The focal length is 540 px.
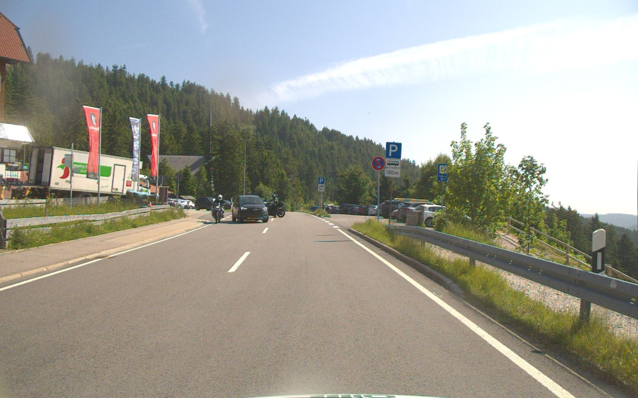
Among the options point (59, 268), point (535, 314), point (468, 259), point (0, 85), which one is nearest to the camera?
point (535, 314)

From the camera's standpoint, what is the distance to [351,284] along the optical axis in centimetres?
953

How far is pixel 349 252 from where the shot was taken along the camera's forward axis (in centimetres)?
1505

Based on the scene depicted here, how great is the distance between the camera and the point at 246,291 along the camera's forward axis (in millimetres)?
8714

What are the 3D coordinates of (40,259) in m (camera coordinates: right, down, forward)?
(-6.62, 1.41, 12.49)

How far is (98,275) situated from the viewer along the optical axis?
34.3ft

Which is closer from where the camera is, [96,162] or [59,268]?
[59,268]

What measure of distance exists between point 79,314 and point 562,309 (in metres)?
6.47

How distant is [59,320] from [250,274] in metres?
4.26

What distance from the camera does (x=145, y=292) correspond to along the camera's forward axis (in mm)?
8576

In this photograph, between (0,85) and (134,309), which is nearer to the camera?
(134,309)

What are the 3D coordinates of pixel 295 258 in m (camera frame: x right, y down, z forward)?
(-0.74, 1.52, 13.62)

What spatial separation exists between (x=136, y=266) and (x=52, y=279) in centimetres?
213

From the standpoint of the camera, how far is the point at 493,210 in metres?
21.7

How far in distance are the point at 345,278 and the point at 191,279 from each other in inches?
114

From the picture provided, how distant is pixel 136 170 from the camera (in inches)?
1586

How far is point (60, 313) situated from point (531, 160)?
1665 cm

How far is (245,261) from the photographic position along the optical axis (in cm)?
1272

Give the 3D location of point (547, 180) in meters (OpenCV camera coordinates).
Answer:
(7.95, -0.50, 19.11)

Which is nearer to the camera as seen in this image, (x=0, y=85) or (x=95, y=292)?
(x=95, y=292)

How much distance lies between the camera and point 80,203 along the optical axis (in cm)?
3074

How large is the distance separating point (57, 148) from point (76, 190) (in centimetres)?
303

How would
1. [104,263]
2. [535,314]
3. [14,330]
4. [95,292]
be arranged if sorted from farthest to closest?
[104,263]
[95,292]
[535,314]
[14,330]
